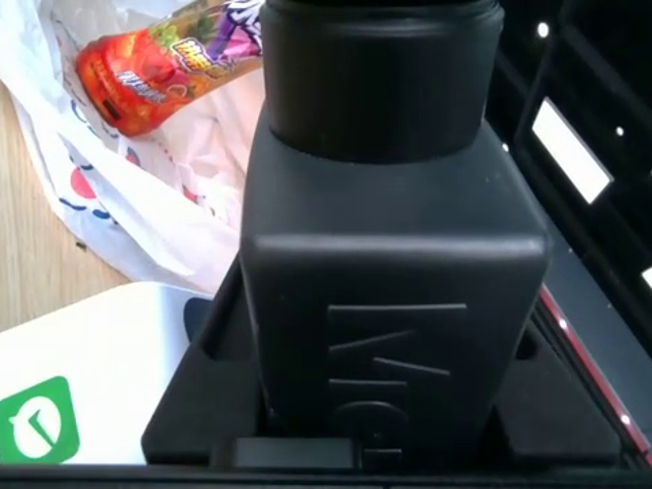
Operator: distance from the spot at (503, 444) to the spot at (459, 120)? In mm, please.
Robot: 49 mm.
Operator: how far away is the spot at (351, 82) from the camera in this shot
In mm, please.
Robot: 55 mm.
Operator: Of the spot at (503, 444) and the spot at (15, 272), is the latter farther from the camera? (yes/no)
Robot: Yes.
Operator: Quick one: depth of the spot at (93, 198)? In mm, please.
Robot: 188 mm.
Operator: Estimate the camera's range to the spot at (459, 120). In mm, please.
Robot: 60 mm.
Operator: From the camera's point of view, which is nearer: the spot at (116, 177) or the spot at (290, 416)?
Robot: The spot at (290, 416).
